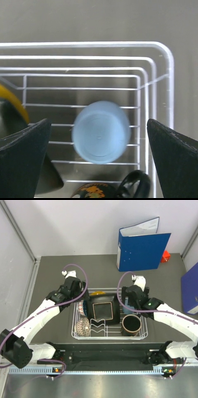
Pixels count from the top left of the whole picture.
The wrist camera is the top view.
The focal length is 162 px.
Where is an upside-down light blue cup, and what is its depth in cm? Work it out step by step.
Pixel: (101, 132)
Edge pixels: (92, 163), (110, 102)
Apparent size = √((110 - 92)² + (163 - 102)²) = 64 px
Actual size ≈ 6.5 cm
Depth = focal length · actual size / apparent size = 162 · 6.5 / 64 = 16.5 cm
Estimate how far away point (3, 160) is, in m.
0.077
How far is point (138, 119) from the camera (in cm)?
27.9
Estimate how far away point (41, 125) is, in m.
0.126
